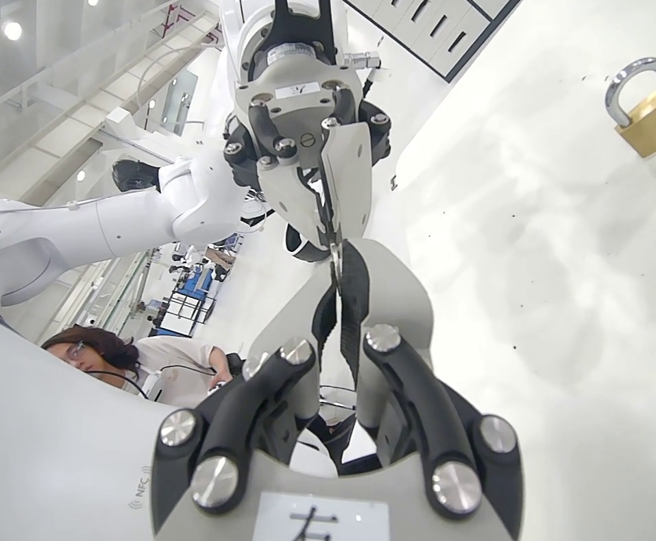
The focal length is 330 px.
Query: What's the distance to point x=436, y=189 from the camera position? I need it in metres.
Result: 0.417 m
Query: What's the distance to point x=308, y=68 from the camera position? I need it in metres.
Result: 0.183 m
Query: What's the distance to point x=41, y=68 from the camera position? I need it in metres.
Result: 3.310 m
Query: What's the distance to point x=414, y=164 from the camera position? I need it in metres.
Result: 0.499 m
